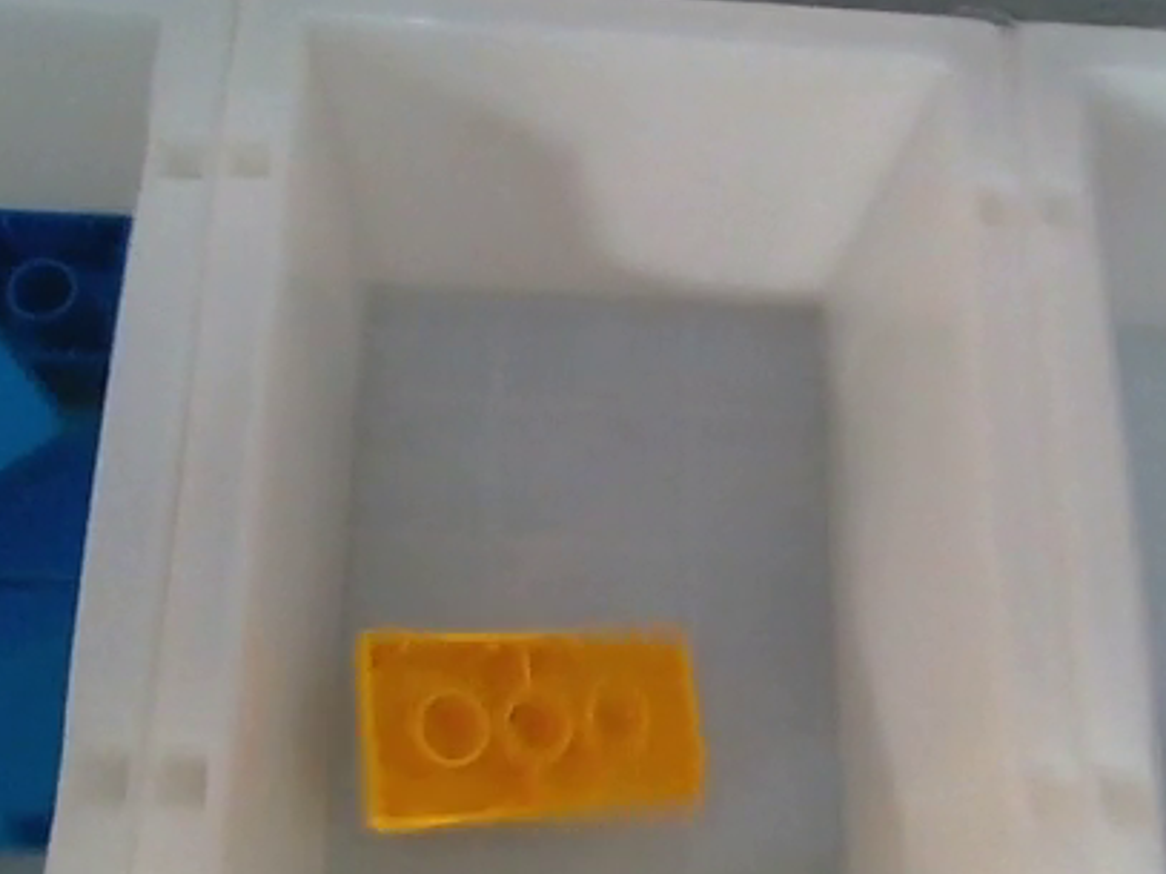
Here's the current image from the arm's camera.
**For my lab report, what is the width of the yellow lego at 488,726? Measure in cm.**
3.2 cm

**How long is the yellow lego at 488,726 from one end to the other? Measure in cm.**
5.8 cm

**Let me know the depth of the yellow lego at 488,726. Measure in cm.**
19.4 cm

